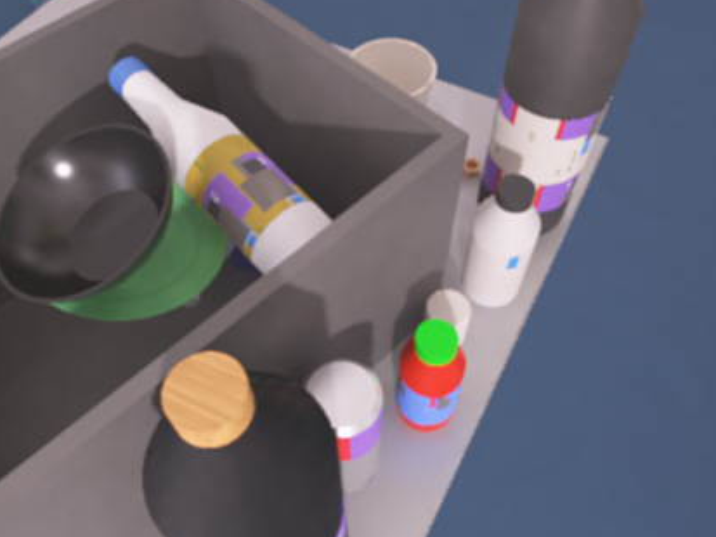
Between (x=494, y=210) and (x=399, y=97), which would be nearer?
(x=399, y=97)

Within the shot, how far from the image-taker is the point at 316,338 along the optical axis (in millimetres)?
443

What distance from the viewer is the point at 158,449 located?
271mm

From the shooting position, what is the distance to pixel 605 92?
507 millimetres

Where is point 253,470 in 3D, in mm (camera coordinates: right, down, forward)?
(-40, 77, 251)

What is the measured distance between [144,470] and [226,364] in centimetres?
8.9

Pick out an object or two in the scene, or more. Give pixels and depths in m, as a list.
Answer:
- bottle (250, 485): 0.253 m
- can (351, 416): 0.409 m
- bowl (84, 215): 0.471 m

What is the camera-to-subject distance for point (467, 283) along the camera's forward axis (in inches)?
23.67

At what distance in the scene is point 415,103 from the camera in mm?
440

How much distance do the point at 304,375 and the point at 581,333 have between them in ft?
4.267

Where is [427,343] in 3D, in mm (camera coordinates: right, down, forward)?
(48, 52, 453)

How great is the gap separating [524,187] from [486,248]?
0.061 meters

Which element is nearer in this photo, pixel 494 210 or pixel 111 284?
pixel 111 284

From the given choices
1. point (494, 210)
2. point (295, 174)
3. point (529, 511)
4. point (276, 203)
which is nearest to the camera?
point (276, 203)

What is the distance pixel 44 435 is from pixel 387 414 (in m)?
0.283

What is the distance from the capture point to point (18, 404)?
0.555 metres

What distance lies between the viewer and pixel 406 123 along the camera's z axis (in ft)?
1.462

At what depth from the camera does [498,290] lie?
582 mm
